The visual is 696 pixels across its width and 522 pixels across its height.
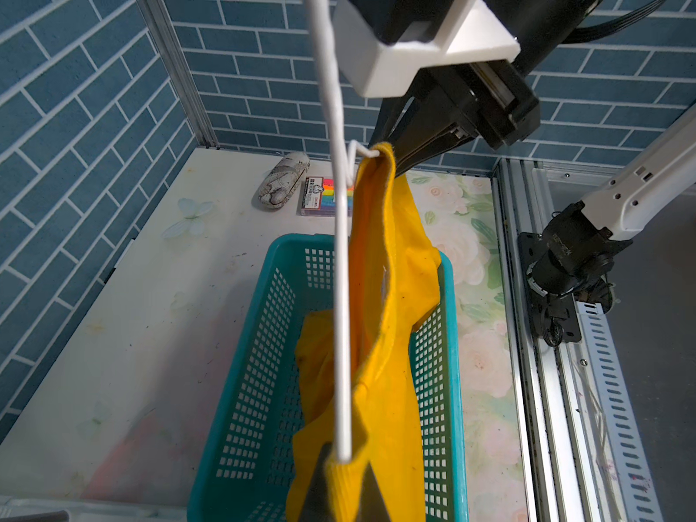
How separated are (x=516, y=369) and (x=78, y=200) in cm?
73.7

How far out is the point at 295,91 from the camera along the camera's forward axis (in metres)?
0.642

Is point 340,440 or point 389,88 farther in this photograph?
point 389,88

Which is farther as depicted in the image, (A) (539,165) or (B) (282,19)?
(A) (539,165)

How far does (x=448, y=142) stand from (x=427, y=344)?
0.266 metres

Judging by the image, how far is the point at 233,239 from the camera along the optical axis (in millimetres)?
561

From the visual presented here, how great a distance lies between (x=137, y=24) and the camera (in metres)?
0.560

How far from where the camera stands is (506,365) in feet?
1.434

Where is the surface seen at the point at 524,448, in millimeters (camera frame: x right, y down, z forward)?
(234, 234, 379)

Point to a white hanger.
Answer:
[340, 271]

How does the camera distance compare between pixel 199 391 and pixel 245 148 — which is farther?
pixel 245 148

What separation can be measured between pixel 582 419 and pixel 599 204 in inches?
10.67

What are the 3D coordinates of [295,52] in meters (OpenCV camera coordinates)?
(-0.103, -0.374, 0.589)

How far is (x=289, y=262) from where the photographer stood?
43.5 cm

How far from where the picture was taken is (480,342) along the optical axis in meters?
0.456

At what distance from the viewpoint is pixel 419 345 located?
0.419 metres

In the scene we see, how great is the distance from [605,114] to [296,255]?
0.648 m

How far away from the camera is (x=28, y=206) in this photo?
40.9 cm
